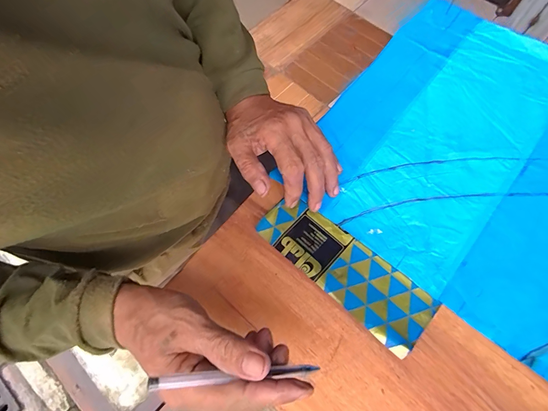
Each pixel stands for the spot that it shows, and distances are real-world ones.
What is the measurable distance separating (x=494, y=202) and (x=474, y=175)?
3.8 cm

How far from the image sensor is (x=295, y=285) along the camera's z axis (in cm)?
35.6

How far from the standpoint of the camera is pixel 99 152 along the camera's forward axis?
236 mm

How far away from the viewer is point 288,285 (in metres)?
0.357

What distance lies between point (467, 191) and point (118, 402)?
53.42 inches

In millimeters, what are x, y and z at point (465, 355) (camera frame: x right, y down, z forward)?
(191, 149, 320)

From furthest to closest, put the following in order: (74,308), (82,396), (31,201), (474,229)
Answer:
(82,396)
(474,229)
(74,308)
(31,201)

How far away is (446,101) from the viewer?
434 millimetres

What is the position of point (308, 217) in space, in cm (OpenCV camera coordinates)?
(4.1, 1.4, 38.1)

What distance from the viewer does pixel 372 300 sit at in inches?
13.25

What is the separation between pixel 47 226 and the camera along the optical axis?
24.3 centimetres

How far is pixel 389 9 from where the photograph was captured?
1.819 metres

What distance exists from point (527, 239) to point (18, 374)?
5.675 ft

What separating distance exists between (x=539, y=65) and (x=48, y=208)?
603 mm

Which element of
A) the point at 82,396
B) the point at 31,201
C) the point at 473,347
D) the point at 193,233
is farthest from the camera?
the point at 82,396

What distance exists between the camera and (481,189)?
385 mm

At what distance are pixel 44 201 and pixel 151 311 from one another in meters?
0.109

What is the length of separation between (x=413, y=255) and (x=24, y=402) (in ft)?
5.319

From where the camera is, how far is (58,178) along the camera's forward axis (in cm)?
22.6

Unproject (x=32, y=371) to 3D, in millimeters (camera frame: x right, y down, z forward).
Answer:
(-943, 650, 1278)

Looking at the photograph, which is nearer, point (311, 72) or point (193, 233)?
point (193, 233)

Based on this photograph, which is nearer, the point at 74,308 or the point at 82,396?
the point at 74,308

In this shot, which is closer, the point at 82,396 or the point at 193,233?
the point at 193,233
